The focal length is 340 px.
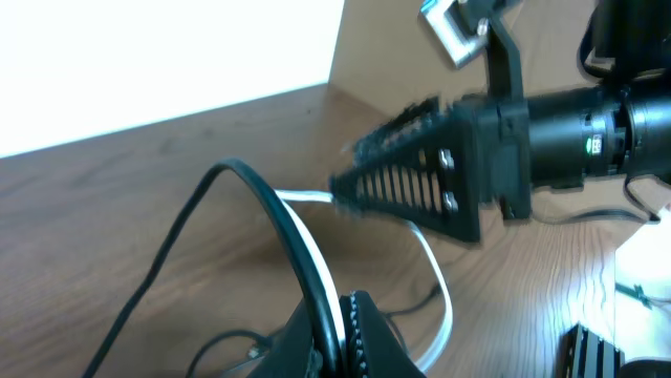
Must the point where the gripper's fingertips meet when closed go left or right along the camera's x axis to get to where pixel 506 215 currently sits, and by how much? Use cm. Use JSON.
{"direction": "right", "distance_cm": 9.0}

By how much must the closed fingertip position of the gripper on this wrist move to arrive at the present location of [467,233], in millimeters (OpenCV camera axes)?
(64, -12, 70)

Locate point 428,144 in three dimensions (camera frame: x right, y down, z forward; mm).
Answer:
(43, -22, 164)

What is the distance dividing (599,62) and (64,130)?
2.142ft

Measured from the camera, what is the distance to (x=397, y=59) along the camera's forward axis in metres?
0.846

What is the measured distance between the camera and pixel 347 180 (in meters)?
0.188

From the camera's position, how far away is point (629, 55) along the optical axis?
0.173 meters

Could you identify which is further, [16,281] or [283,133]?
[283,133]

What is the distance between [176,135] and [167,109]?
65mm

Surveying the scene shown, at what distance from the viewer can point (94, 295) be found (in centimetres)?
35.2

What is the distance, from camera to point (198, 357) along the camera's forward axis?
1.088 ft

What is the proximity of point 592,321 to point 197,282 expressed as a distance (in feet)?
1.846

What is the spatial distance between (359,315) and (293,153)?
59.8 centimetres

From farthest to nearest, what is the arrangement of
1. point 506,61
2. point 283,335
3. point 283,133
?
point 283,133
point 506,61
point 283,335

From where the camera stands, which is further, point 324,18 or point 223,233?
point 324,18

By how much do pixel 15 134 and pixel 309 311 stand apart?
60.2 centimetres

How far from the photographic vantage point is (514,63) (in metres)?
0.183

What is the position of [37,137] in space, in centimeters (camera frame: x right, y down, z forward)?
(-43.9, -7.6, 49.1)

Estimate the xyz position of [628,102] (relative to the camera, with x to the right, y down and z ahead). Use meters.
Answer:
(0.152, -0.045, 0.176)

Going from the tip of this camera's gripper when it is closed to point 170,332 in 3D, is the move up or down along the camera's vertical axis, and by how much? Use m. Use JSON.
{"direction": "down", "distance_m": 0.111}

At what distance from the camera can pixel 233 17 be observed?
2.114ft

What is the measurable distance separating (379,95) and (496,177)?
78.6 centimetres

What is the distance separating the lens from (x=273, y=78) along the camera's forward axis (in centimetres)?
81.3

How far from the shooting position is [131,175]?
0.503 metres

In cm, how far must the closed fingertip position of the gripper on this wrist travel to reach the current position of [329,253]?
39.2

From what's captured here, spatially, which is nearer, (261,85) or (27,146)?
(27,146)

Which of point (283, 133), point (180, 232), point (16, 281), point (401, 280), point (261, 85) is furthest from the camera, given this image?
point (261, 85)
